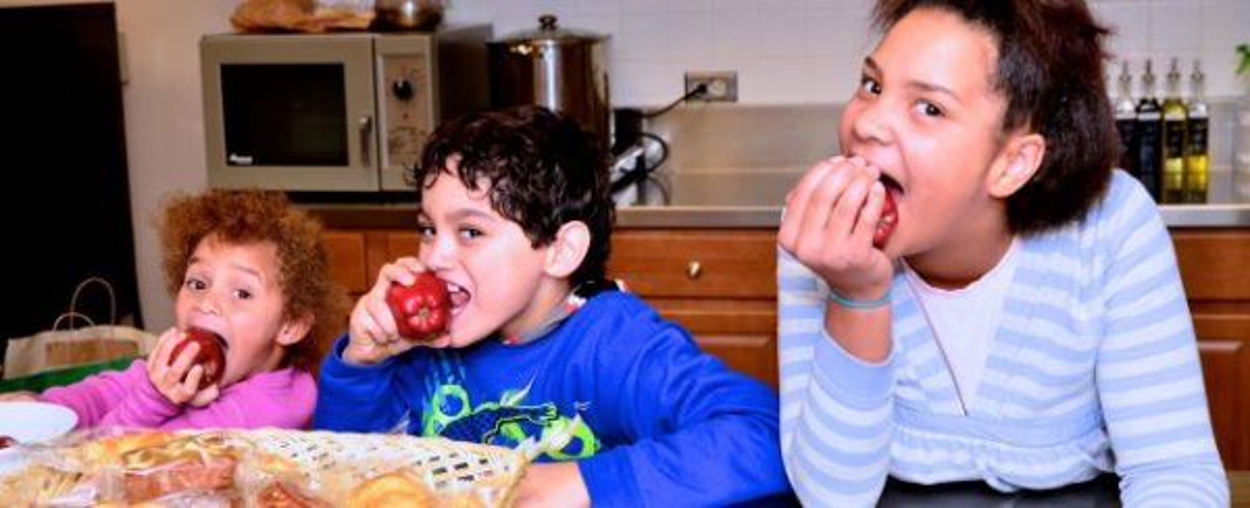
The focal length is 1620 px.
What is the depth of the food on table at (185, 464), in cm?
125.5
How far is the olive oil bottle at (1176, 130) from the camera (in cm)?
339.6
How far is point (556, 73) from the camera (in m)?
3.551
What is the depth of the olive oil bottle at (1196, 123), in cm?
340.6
